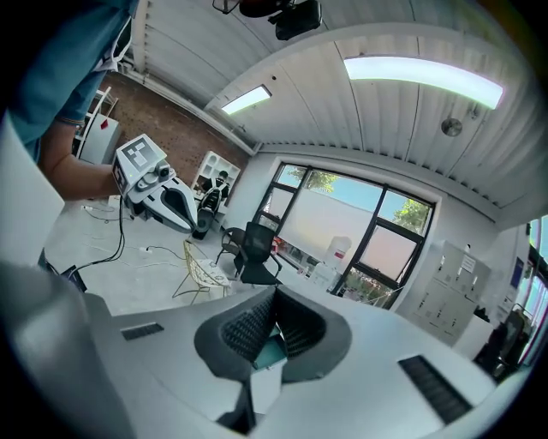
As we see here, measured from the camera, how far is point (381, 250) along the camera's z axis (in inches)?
80.89

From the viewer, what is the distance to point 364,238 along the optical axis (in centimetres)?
223.7

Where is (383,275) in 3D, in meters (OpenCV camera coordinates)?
(2.011, 1.049, 1.909)

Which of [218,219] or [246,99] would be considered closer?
[246,99]

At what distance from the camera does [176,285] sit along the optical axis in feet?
4.427

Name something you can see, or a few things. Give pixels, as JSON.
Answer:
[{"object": "green container", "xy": [270, 350]}]

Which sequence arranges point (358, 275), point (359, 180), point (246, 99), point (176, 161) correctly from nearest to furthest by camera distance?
point (246, 99), point (358, 275), point (359, 180), point (176, 161)

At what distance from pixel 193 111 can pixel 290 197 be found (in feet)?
11.765

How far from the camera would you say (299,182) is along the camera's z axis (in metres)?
3.506

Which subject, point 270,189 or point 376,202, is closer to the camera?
point 376,202

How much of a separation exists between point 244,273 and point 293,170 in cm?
316.0

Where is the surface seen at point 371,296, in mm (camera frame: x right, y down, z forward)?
(1827, 1466, 1939)

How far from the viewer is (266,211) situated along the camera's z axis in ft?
13.046

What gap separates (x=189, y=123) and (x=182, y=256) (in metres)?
3.521

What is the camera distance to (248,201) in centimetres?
399.8

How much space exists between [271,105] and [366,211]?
2.921 meters

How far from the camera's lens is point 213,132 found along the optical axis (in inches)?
130.13

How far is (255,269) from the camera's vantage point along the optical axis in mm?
1898
